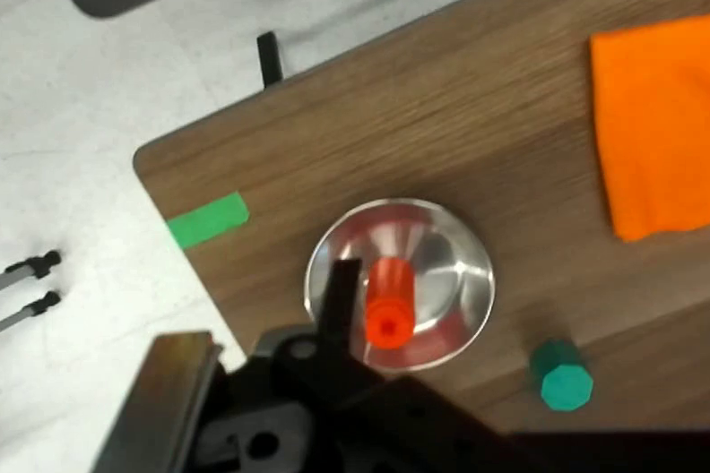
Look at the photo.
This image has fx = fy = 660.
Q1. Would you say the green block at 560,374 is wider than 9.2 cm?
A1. no

